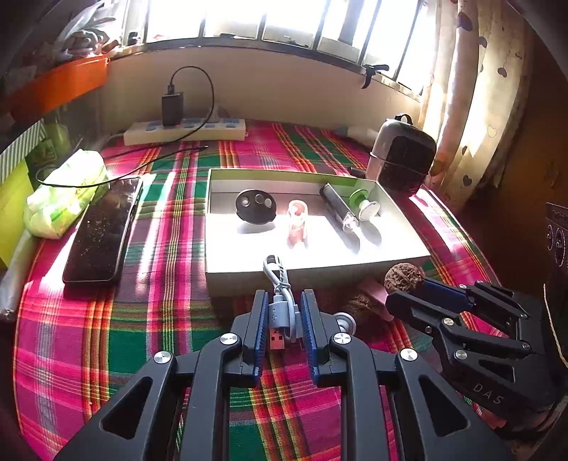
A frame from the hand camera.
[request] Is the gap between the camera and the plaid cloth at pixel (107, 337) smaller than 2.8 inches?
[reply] Nope
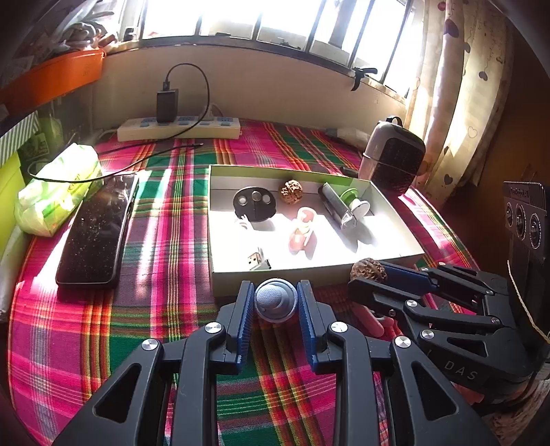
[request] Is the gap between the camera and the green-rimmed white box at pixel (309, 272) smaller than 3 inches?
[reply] Nope
